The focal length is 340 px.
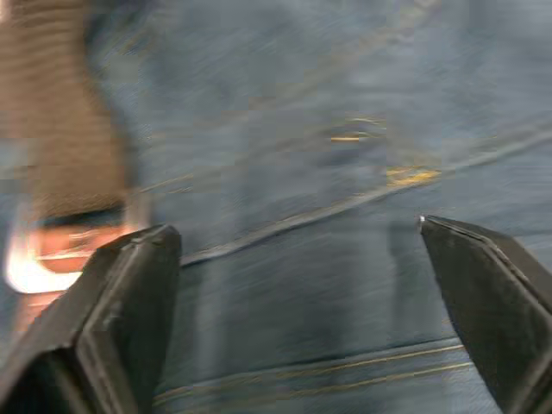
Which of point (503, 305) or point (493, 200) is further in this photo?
point (493, 200)

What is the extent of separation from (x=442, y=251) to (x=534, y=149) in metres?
0.084

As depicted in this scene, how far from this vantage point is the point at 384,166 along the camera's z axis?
134mm

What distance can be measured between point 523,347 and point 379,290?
0.051m

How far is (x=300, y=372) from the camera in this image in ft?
0.349

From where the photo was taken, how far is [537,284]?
6.4cm

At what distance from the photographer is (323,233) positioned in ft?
0.405

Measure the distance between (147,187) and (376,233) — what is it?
0.089m

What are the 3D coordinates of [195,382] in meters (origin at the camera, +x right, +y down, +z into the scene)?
(-0.026, 0.058, 0.109)

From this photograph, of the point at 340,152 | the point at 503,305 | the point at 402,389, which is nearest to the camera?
the point at 503,305

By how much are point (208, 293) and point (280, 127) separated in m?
0.074

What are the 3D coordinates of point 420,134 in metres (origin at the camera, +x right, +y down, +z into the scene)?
(0.061, -0.030, 0.143)

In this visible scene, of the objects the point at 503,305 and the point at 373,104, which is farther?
the point at 373,104

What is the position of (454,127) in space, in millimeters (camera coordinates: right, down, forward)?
(77, -33, 144)

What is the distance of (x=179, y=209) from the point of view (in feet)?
0.429

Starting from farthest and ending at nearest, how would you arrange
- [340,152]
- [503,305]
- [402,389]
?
1. [340,152]
2. [402,389]
3. [503,305]

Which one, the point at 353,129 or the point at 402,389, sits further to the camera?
the point at 353,129

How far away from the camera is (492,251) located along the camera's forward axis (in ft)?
0.235

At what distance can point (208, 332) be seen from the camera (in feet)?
0.374

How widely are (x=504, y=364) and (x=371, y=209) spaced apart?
0.217 ft

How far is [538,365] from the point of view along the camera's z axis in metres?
0.062

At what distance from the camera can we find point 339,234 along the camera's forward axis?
4.84 inches

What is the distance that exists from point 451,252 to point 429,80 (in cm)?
10.4
